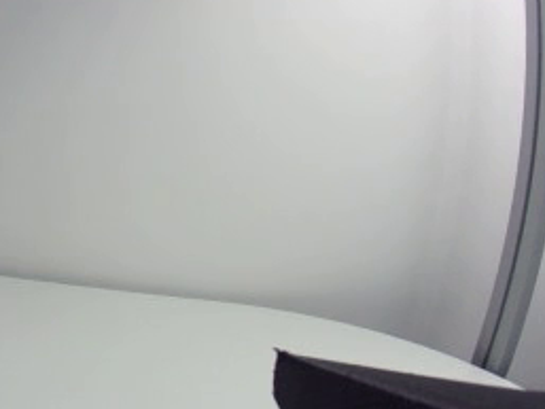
I'm trying to tell which is farther from the camera, point <397, 395> or point <157, 314>. Tell me briefly.
Point <157, 314>, I'd say.
Please determine how far apart point <384, 384> and point <26, 183> are. Answer in cm. A rough figure will do. Tell me briefly.
Around 75 cm, point to point.
How much distance separates the camera from point <109, 202> (cm)? A rough figure will do. Tell me briefly.
Depth: 74 cm.
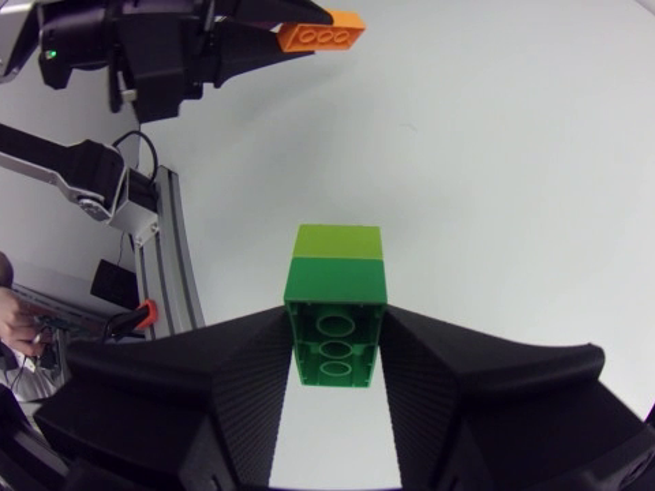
I'm trying to tell which is farther from the camera, the light green brick near <336, 259> or the orange brick near <321, 34>. Tell me briefly.
The orange brick, I'd say.
Please determine how far apart the orange brick near <321, 34> and the dark green brick near <335, 343> are. Answer in cm. A rough figure will do. Tell me briefly.
Around 21 cm, point to point.
How much distance separates the camera from point <268, 438> (cm)? A rough figure will do. Tell me briefly.
Depth: 7 cm.
